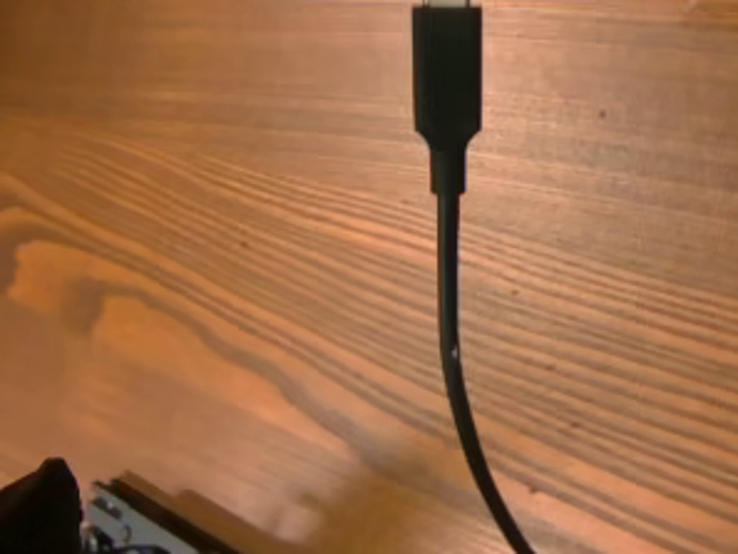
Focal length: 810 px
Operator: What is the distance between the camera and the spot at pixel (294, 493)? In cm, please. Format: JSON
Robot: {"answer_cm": 49.9}
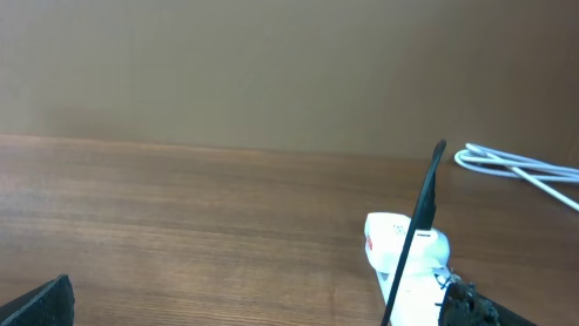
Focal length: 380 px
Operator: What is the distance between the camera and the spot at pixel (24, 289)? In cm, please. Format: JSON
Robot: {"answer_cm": 31.8}
